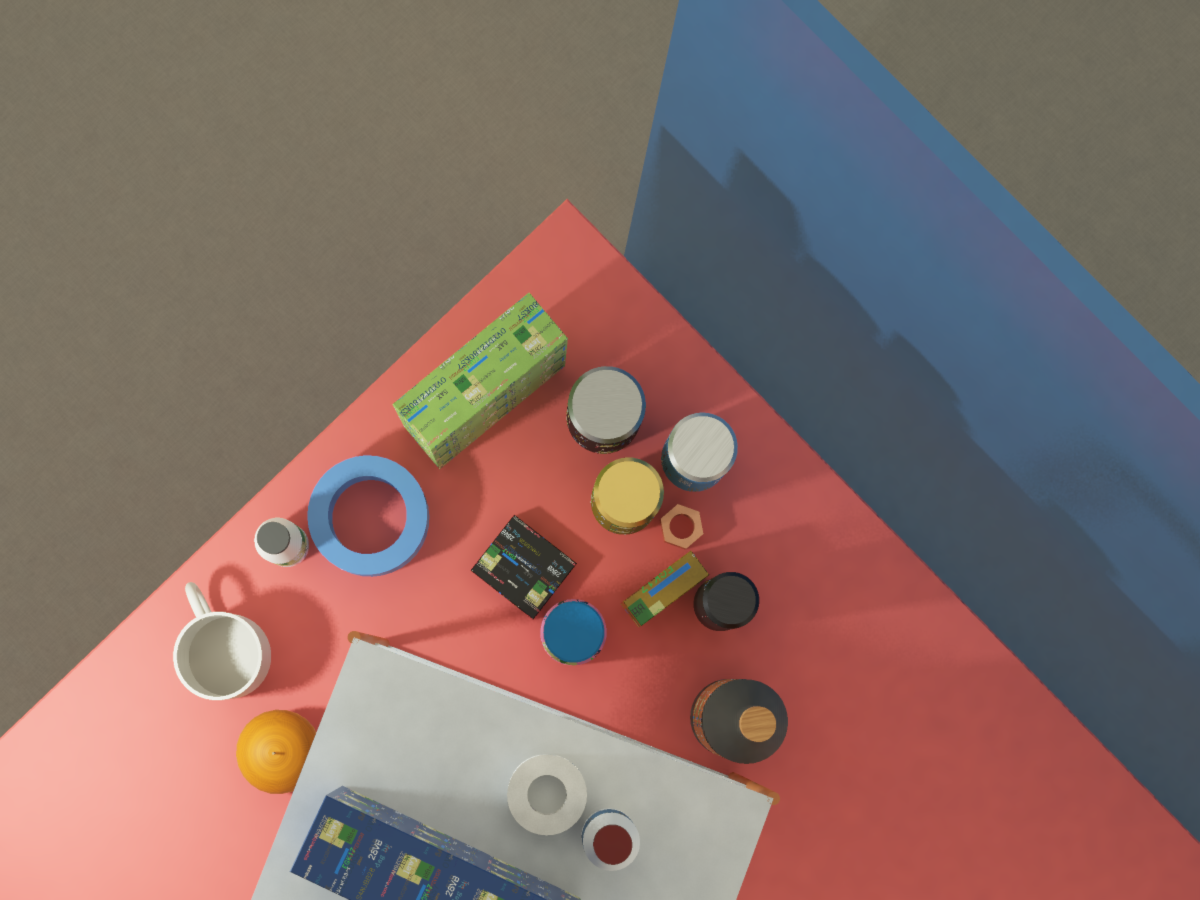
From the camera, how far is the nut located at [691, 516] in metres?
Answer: It's 2.24 m away.
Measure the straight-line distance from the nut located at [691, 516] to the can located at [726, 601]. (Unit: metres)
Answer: Estimated: 0.15 m.
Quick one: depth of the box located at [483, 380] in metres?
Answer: About 2.08 m.
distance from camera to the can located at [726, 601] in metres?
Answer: 2.12 m, roughly.
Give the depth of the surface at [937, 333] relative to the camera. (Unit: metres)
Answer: 2.14 m.
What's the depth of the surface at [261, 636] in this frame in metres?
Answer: Approximately 2.20 m.
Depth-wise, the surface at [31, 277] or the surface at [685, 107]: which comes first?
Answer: It's the surface at [685, 107].
